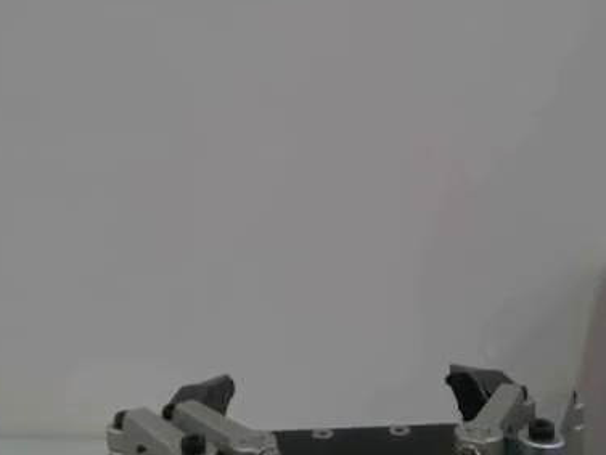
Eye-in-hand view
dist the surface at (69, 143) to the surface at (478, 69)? The distance is about 0.424 metres.
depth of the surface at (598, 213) Depth: 0.555 metres.
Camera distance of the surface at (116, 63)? I'd estimate 0.544 metres.
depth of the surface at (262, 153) It's roughly 0.552 metres from the lens.
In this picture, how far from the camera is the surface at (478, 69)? It's about 0.544 metres away.
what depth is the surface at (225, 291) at It's roughly 0.566 metres from the lens.
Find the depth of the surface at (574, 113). I'd estimate 0.547 metres.
